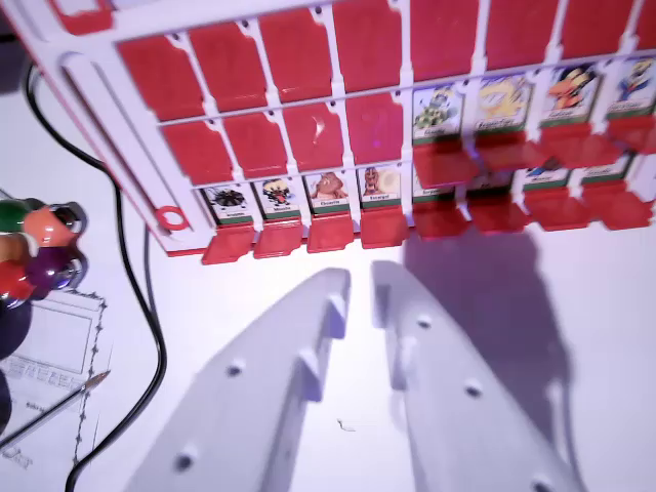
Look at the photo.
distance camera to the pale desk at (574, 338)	8.5 inches
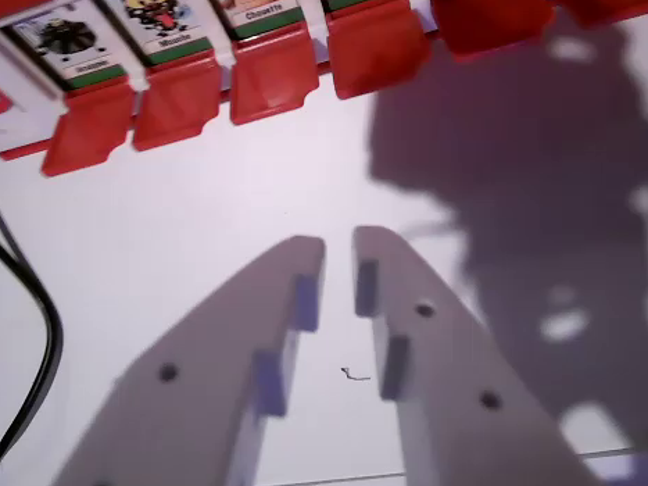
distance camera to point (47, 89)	6.0 inches
